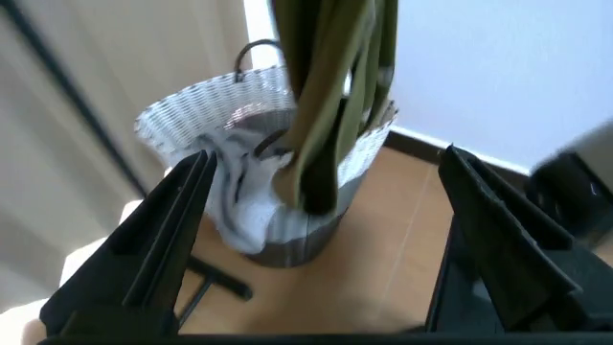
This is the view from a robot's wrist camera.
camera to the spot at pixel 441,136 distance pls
1.039 m.
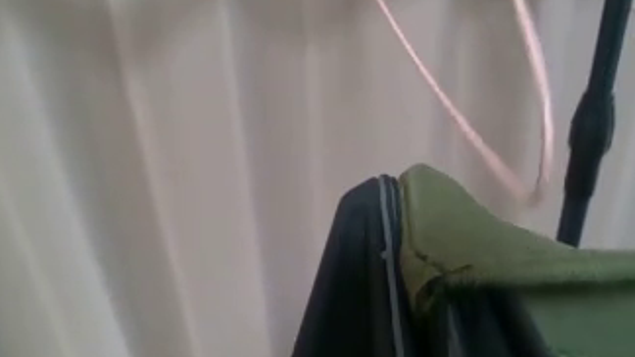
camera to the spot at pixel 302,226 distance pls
0.829 m.
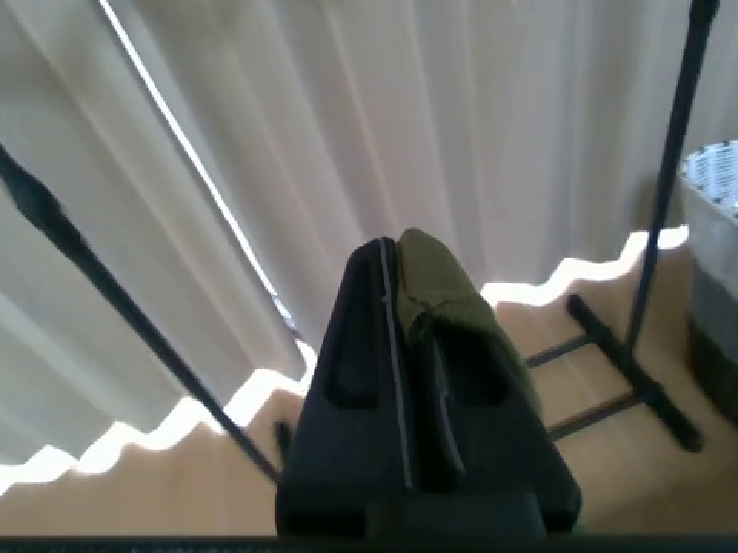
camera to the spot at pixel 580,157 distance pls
1.004 m.
